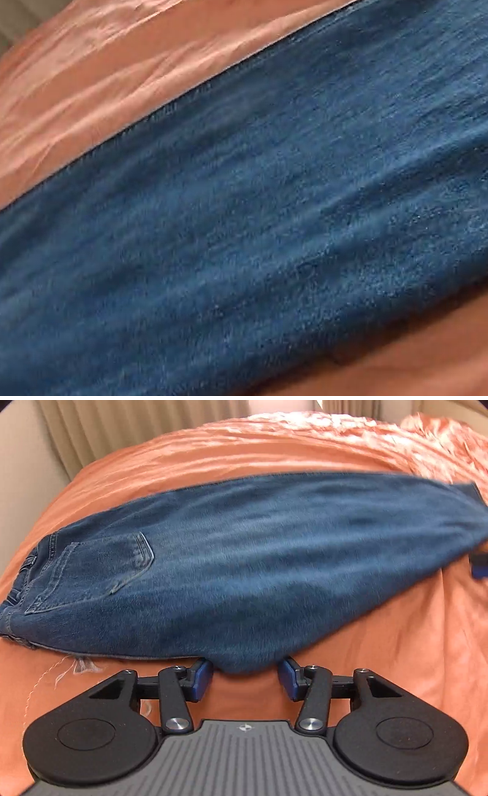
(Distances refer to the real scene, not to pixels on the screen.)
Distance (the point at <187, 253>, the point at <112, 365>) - 66 millimeters
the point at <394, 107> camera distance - 248 millimeters
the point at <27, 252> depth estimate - 388 millimeters
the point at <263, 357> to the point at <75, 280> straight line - 177 millimeters
